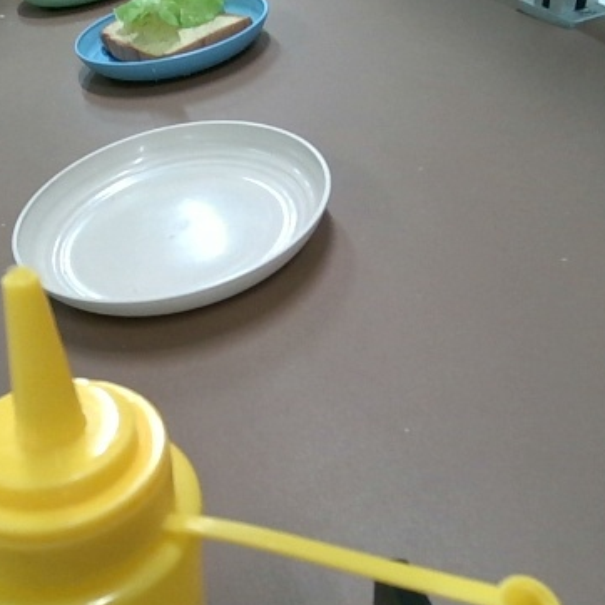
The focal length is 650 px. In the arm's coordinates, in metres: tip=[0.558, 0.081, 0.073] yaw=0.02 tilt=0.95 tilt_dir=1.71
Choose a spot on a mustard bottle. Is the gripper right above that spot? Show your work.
Mustard bottle: pixel (81, 604)
Spot straight below the gripper: (190, 572)
Gap right in the picture ≈ -0.009 m
Gap up in the picture ≈ -0.028 m
Picture right, in the arm's axes = (cos(yaw), sin(yaw)) = (cos(0.02), sin(0.02)) = (1.000, 0.020)
Picture up, in the arm's axes = (-sin(yaw), cos(yaw)) = (-0.020, 1.000)
Move = gap right · picture right + gap up · picture up = -0.009 · (1.000, 0.020) + (-0.028) · (-0.020, 1.000) = (-0.008, -0.028) m
New position = tip + move = (0.558, 0.081) + (-0.008, -0.028) = (0.550, 0.053) m
Length of the move = √((-0.008)² + (-0.028)²) = 0.029 m
Lined up (within 0.02 m)? 0.029 ≥ 0.02, so no
